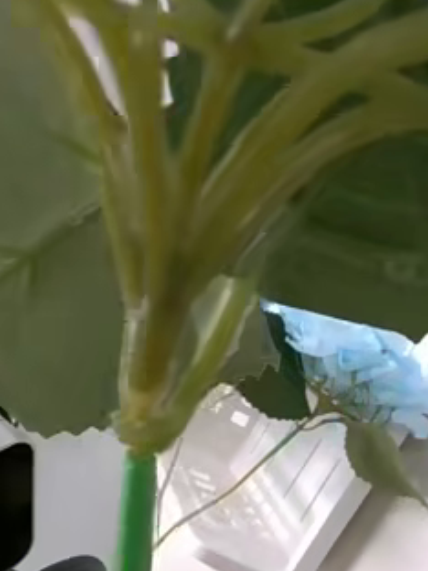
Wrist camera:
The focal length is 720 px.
- the point at x=344, y=529 distance to camera: 65 centimetres
- camera depth of the point at x=220, y=549: 62 centimetres
- which farther the point at x=291, y=359 or the point at x=251, y=473: The point at x=251, y=473
- dist the point at x=251, y=473 to the point at x=344, y=529: 15 centimetres
- est. distance the point at x=220, y=549 to the point at x=326, y=332: 22 centimetres
- the point at x=13, y=489 depth: 16 centimetres
